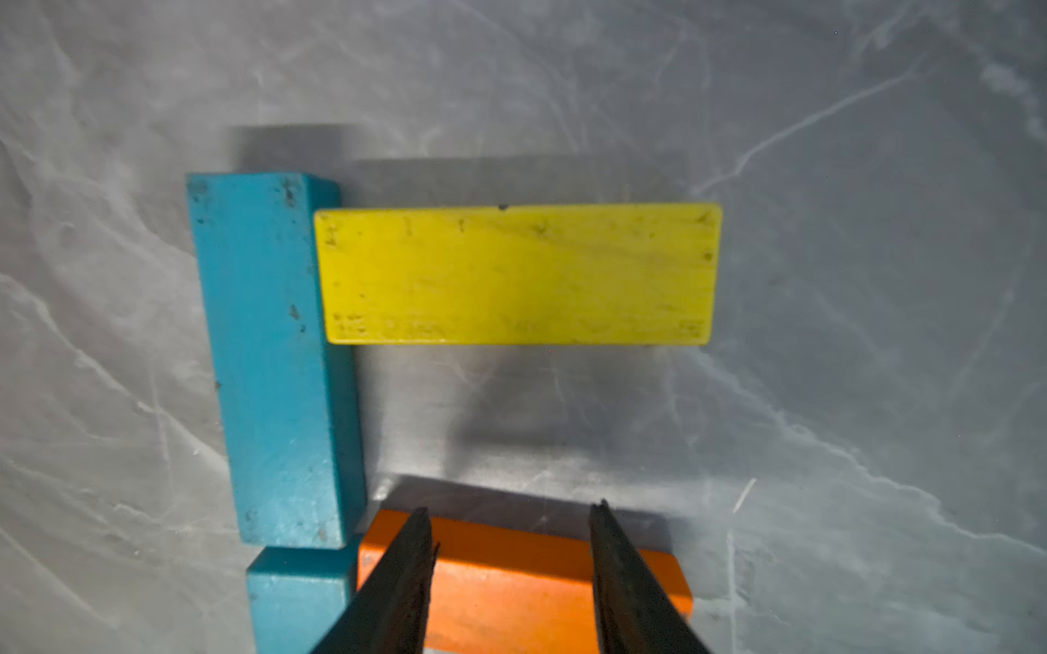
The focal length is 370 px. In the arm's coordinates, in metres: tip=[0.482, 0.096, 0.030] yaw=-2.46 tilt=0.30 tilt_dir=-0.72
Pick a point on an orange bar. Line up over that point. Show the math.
Orange bar: at (510, 571)
Spot straight below the gripper: (517, 493)
Error right in the image ≈ -0.001 m
Error up in the image ≈ -0.014 m
Image right, in the arm's axes = (cos(yaw), sin(yaw)) = (cos(-2.46), sin(-2.46)) = (-0.777, -0.630)
Image up, in the arm's axes = (-sin(yaw), cos(yaw)) = (0.630, -0.777)
Move = error right × image right + error up × image up = -0.001 × (-0.777, -0.630) + (-0.014) × (0.630, -0.777) = (-0.008, 0.012) m
New position = tip + move = (0.482, 0.096) + (-0.008, 0.012) = (0.474, 0.108) m
Distance to move = √((-0.008)² + 0.012²) = 0.014 m
Lined up before moving (within 0.02 m)? 0.014 < 0.02, so yes
